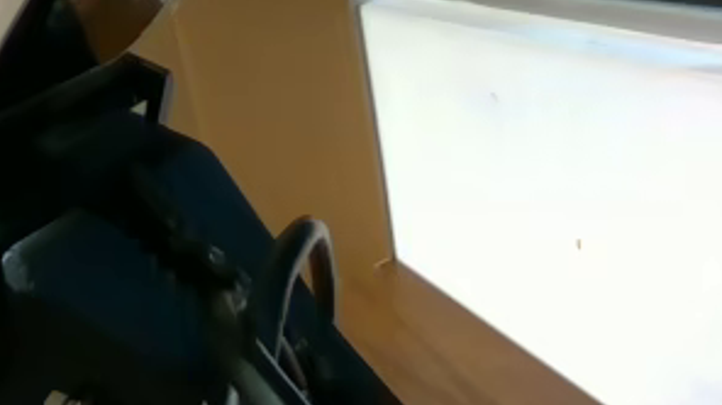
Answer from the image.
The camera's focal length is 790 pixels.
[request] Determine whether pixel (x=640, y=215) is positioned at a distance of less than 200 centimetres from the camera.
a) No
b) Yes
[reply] b
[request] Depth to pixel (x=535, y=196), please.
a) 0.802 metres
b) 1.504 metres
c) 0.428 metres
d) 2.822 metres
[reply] a
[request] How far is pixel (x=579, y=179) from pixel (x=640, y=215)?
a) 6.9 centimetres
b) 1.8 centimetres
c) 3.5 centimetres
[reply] a
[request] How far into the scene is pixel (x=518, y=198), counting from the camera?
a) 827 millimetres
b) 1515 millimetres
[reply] a
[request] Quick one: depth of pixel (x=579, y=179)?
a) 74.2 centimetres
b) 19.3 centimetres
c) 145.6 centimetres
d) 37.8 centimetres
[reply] a
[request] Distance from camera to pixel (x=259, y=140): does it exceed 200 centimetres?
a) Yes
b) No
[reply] b
